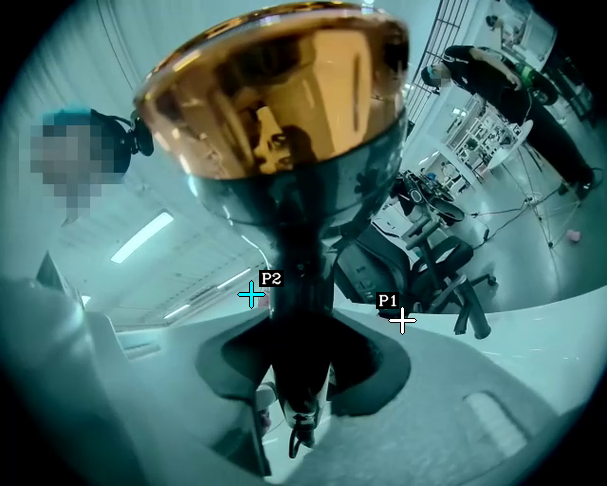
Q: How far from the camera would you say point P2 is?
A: Point P2 has a depth from the camera of 4.19 m.
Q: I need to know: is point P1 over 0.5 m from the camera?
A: yes
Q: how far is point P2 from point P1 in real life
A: The segment joining point P1 and point P2 has a length of 4.16 m.
